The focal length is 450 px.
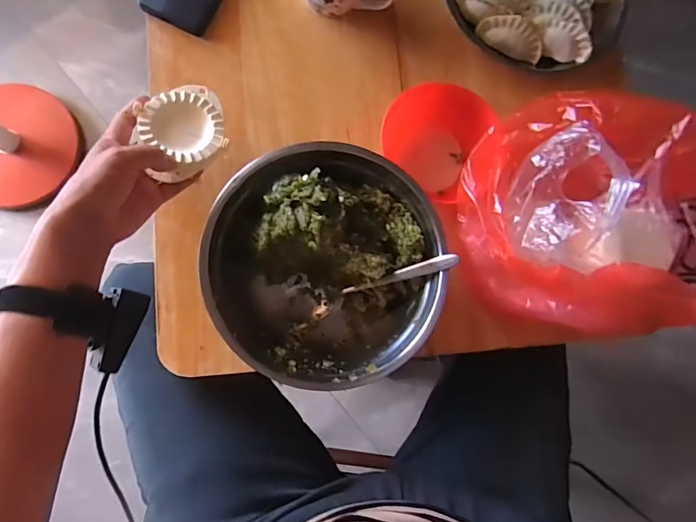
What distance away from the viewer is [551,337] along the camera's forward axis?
474 mm

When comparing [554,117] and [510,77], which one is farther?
[510,77]

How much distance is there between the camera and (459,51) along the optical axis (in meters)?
0.543

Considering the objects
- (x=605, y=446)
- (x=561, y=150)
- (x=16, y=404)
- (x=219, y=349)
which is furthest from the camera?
(x=605, y=446)

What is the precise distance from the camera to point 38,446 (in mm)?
283

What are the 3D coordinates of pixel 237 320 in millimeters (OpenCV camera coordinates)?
(-103, 55, 417)

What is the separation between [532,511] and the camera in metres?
0.441

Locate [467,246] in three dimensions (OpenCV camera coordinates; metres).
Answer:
(0.115, -0.014, 0.445)

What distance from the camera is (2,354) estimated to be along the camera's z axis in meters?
0.282

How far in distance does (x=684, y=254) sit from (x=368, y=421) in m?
0.694

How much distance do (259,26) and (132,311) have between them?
1.132 ft

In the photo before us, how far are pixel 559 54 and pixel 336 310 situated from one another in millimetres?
391

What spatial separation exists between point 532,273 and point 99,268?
0.351m

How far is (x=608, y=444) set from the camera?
824mm

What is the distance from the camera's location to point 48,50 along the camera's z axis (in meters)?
1.223

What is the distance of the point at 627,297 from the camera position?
0.416 meters

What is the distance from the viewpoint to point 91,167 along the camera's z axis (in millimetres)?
351

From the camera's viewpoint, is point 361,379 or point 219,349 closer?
point 361,379

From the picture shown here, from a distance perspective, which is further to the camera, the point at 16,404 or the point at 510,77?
the point at 510,77

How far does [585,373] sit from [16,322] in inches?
38.40

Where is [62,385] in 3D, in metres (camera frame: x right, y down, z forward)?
(-0.201, 0.088, 0.310)

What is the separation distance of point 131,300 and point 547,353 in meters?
0.460

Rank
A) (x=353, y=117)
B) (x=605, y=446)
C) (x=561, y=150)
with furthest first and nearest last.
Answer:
(x=605, y=446), (x=353, y=117), (x=561, y=150)
